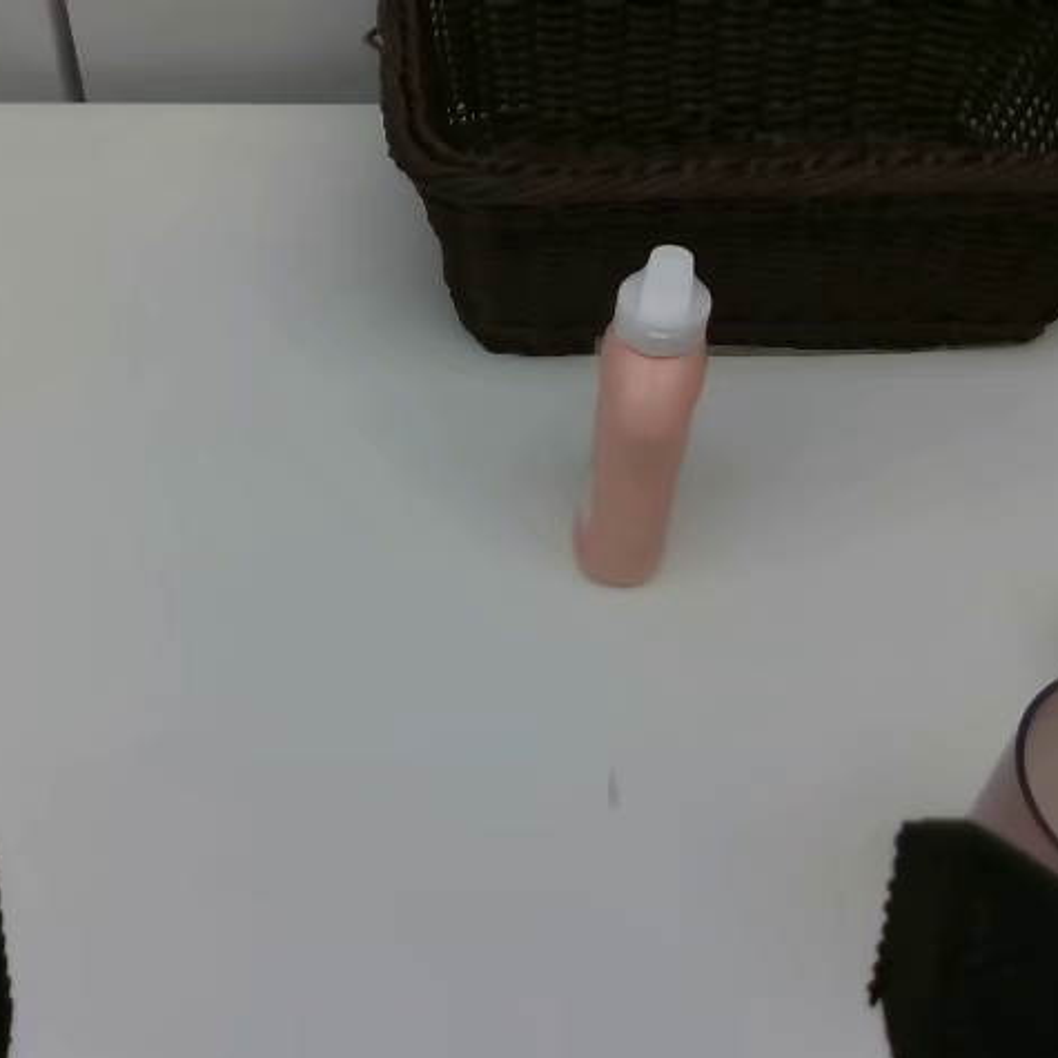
### If the pink bottle located at column 653, row 344 is tapped gently on its left side as the camera sees it, so it shifts a bit, are the mauve cup and the pink bottle located at column 653, row 344 closer together or further apart afterwards?
a. further apart b. closer together
b

### For the mauve cup to be kept by the crop, which half of the frame should be trimmed off, right or left?
a. left b. right
a

